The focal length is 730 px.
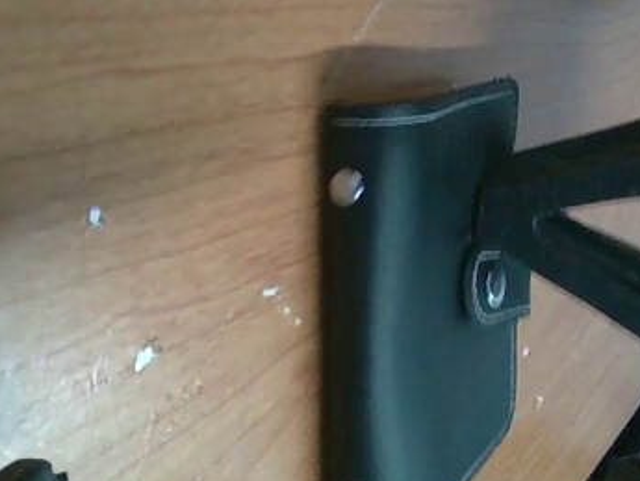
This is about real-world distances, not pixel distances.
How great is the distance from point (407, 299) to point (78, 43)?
0.090 meters

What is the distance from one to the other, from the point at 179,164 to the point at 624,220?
0.892 feet

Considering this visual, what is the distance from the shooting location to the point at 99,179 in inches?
4.37

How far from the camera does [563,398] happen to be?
312 millimetres

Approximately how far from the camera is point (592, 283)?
177 mm

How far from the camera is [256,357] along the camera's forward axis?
0.147m

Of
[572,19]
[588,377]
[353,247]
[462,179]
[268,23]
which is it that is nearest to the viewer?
[268,23]

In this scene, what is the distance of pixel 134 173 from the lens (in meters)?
0.116

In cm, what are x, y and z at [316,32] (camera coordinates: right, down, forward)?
(-0.1, -4.1, 14.5)

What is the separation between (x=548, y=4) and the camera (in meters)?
0.230

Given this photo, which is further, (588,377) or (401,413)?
(588,377)

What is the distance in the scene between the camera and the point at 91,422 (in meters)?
0.118

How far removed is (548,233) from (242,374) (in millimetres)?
86

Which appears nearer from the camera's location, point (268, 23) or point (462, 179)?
point (268, 23)

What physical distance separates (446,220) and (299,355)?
0.158ft

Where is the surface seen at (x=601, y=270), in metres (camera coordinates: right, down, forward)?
(0.068, 0.007, 0.176)

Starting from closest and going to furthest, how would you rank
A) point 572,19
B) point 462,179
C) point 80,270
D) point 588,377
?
point 80,270
point 462,179
point 572,19
point 588,377

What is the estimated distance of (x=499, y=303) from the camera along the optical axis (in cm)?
20.2

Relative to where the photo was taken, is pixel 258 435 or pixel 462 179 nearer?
pixel 258 435

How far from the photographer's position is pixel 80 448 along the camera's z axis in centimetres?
11.7

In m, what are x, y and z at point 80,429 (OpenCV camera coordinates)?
(-0.038, 0.030, 0.116)

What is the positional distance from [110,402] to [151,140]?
4.4 cm
